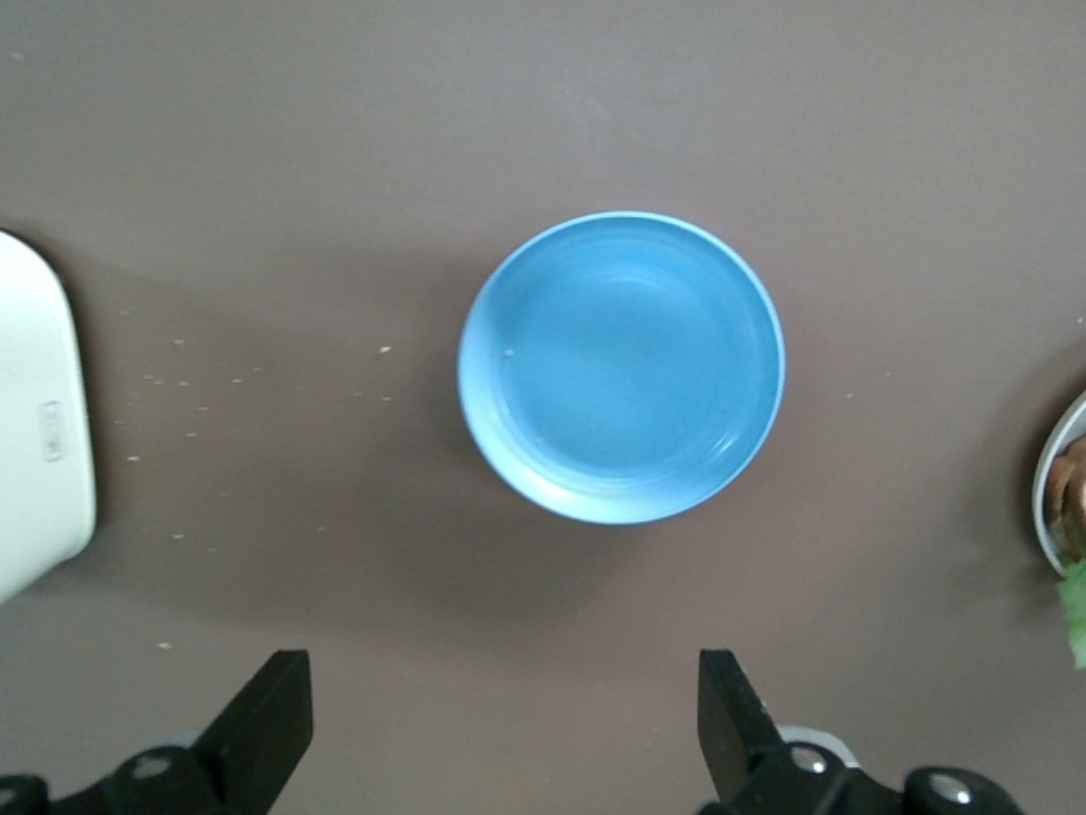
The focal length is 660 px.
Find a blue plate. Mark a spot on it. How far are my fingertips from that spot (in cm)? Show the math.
Where the fingertips would meet: pixel (507, 663), depth ≈ 16.4 cm
Blue plate: pixel (623, 343), depth ≈ 41.6 cm
Forward = object depth − fingertip depth = 41.6 − 16.4 = 25.2 cm
Right of the fingertips ≈ 5.8 cm
Down from the fingertips ≈ -10.7 cm
Total distance = √(forward² + right² + down²) = √(25.2² + 5.8² + (-10.7)²) = 28.0 cm
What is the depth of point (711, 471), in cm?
42.9
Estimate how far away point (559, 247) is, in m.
0.387
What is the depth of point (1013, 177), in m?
0.383
